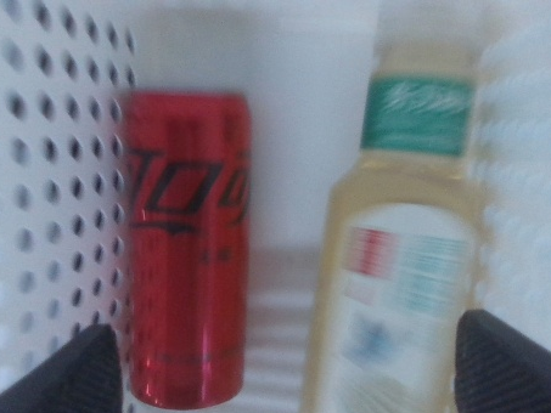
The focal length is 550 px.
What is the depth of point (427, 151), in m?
0.200
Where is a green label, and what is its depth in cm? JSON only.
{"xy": [417, 116], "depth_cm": 20.1}
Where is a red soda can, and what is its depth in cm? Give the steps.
Pixel: (185, 248)
Edge pixels: (187, 92), (187, 408)
Span in the image = 408 − 92 = 316 px
Actual span ≈ 13.4 cm
Distance = focal length × actual span / span in the image = 550 × 13.4 / 316 = 23.3 cm
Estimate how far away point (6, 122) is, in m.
0.179
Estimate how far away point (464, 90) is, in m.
0.204
